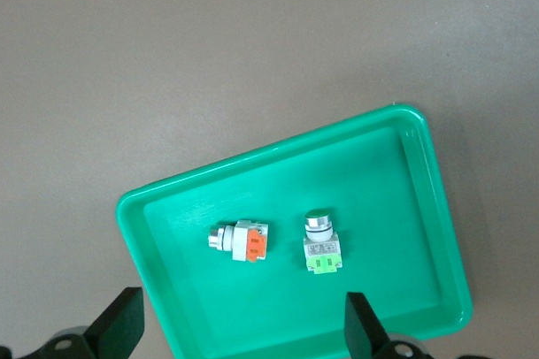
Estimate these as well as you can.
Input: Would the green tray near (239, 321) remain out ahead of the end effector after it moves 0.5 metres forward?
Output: Nope.
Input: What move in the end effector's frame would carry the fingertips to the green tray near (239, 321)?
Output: You'd move 23 millimetres left, 128 millimetres down and 237 millimetres forward.
